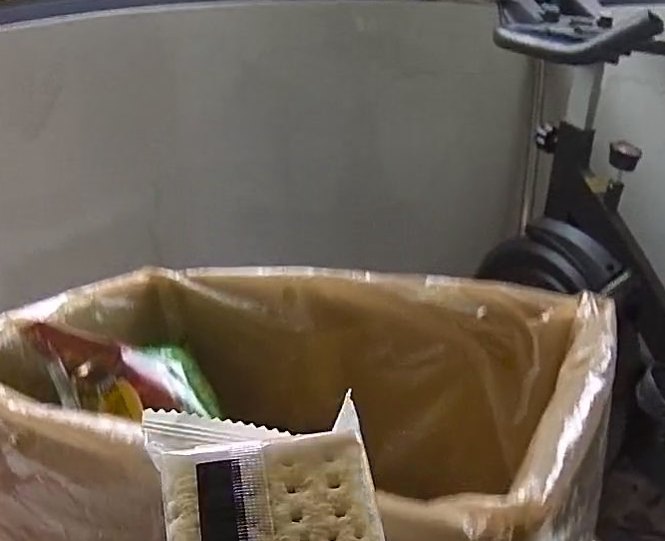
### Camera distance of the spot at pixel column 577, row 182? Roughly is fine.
About 1.3 meters

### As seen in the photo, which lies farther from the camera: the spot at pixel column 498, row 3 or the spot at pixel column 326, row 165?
The spot at pixel column 326, row 165

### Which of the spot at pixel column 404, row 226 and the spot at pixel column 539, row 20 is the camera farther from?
The spot at pixel column 404, row 226

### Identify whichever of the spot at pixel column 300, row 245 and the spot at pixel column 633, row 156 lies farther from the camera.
The spot at pixel column 300, row 245

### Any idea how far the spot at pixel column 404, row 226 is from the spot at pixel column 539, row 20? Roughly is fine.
About 0.6 meters

